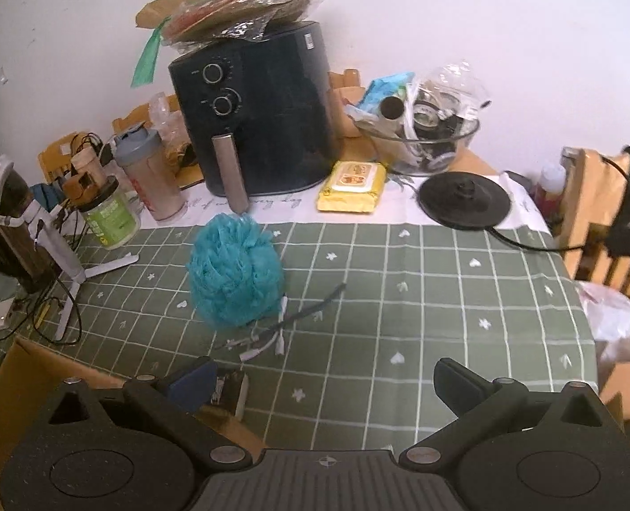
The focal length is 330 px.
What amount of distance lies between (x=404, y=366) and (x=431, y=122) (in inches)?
14.49

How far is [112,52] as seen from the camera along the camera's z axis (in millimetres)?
774

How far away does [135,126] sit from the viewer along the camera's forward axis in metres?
0.47

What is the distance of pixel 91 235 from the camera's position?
64.1cm

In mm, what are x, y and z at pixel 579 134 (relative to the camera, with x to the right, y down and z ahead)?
(664, -327, 610)

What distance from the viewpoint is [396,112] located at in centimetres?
38.0

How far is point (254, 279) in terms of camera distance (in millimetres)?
352

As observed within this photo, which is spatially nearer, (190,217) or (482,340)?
(482,340)

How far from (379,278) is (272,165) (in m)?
0.26

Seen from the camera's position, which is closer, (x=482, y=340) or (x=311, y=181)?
(x=482, y=340)

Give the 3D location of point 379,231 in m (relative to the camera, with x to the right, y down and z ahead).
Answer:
(0.091, -0.035, 0.470)

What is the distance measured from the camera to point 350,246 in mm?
456

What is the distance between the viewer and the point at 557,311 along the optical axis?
0.31 m

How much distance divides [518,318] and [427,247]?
155 millimetres

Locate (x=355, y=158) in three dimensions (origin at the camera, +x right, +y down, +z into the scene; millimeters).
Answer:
(79, -191, 636)

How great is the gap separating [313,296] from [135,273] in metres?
0.32

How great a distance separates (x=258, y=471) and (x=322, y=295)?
0.35m

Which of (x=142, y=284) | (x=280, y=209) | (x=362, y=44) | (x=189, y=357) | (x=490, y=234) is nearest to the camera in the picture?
(x=189, y=357)

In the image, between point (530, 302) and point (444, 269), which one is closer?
point (530, 302)

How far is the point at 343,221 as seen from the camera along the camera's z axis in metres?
0.50

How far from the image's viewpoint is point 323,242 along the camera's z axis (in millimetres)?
470

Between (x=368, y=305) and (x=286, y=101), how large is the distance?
321 millimetres

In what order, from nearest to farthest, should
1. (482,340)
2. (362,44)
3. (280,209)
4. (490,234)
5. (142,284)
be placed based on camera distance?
(482,340)
(490,234)
(142,284)
(280,209)
(362,44)
